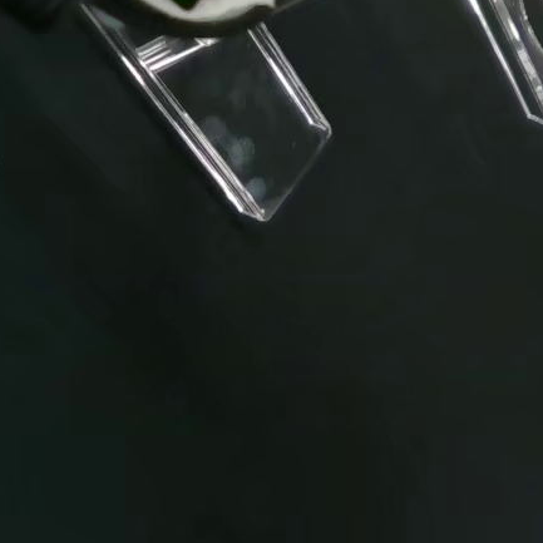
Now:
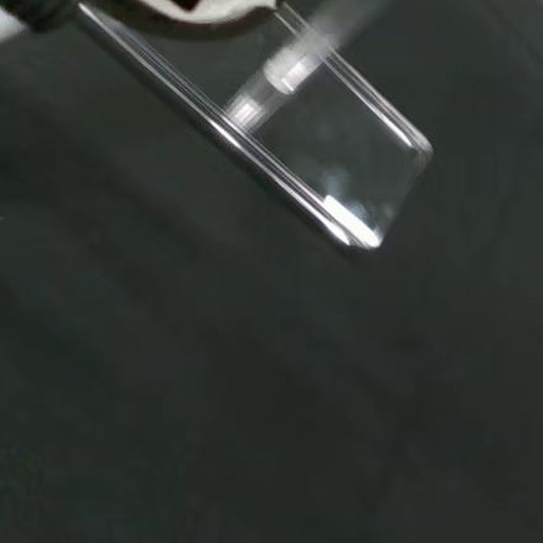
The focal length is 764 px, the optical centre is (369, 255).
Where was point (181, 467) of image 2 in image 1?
[47, 407]
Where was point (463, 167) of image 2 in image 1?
[357, 157]
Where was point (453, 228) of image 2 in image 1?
[339, 214]
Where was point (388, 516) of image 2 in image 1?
[238, 477]
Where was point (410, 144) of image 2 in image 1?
[312, 123]
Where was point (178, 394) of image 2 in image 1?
[55, 334]
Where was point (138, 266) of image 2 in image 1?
[32, 198]
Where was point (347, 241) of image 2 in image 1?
[241, 209]
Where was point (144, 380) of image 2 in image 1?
[22, 315]
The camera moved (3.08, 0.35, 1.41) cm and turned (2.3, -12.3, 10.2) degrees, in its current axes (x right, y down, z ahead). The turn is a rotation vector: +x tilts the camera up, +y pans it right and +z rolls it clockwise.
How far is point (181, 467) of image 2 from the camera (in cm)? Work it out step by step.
Match in image 1: (47, 407)
Lens distortion: small
Without the rotation = (47, 407) rotated by (-2.3, 12.3, -10.2) degrees = (256, 467)
Parallax in x = 256 - 181 = 75 px
Pixels from centre = 256 - 369 = -113 px
Depth = (focal length * move right - pixels from centre * move ahead) / parallax = (764 * 3.08 - (-113) * 1.41) / 75 = (2353.12 - (-159.33)) / 75 = 2512.45 / 75 = 33.5 cm
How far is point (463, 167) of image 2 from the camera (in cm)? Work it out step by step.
Match in image 1: (357, 157)
Lens distortion: small
Without the rotation = (357, 157) rotated by (-2.3, 12.3, -10.2) degrees = (507, 176)
Parallax in x = 507 - 463 = 44 px
Pixels from centre = 507 - 369 = 138 px
Depth = (focal length * move right - pixels from centre * move ahead) / parallax = (764 * 3.08 - 138 * 1.41) / 44 = (2353.12 - 194.58) / 44 = 2158.54 / 44 = 49.1 cm
